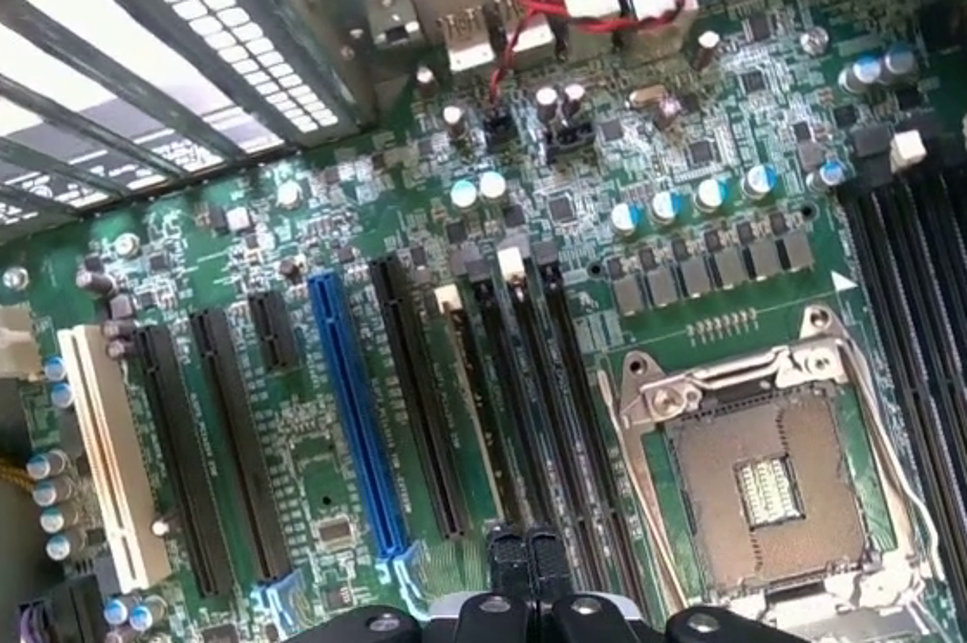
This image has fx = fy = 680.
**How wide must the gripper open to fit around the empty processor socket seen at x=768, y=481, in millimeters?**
Looks like 48 mm.

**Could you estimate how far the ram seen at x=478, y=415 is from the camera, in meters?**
About 0.214 m.

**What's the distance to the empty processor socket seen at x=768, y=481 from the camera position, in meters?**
Maybe 0.207 m.

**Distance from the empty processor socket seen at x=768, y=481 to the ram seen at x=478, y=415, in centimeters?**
It's about 9.1 cm.

